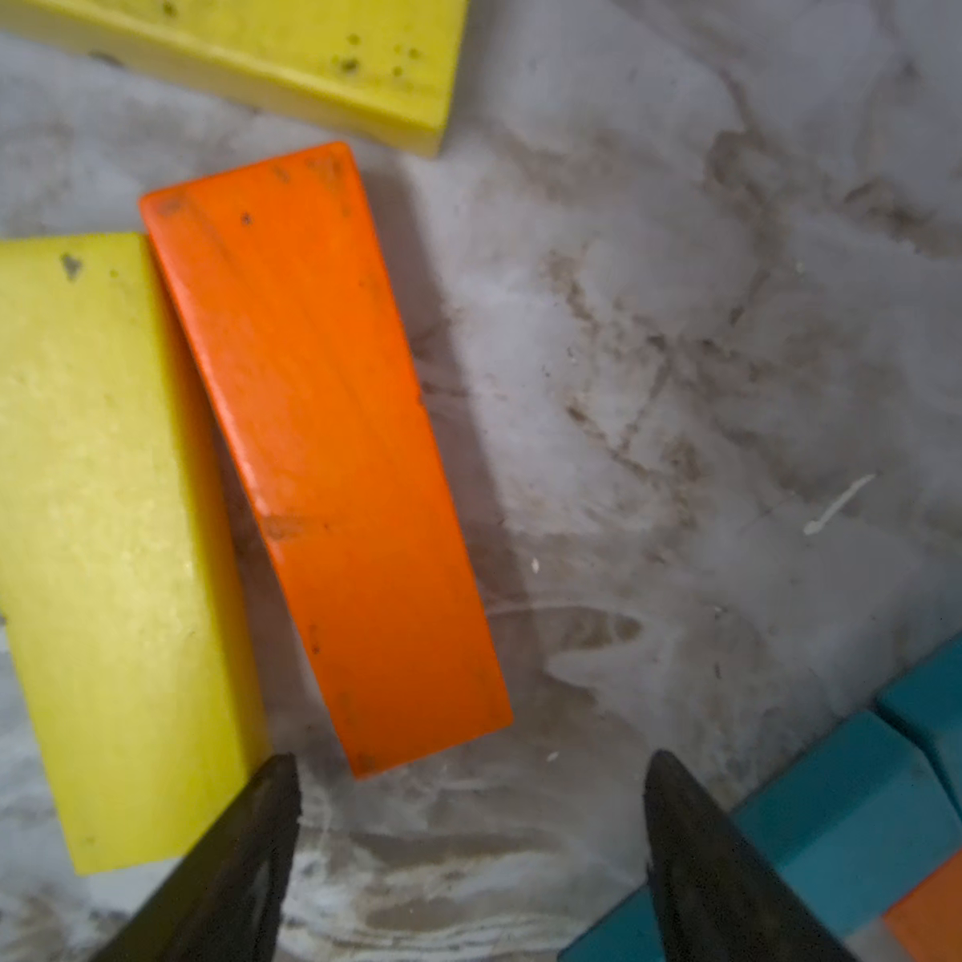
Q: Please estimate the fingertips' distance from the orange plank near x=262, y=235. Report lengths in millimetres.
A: I'd put it at 89 millimetres.
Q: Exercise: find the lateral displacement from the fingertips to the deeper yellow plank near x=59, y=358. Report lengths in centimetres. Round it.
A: Around 6 centimetres to the left.
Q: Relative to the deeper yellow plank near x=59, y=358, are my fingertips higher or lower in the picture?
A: The fingertips are lower in the picture.
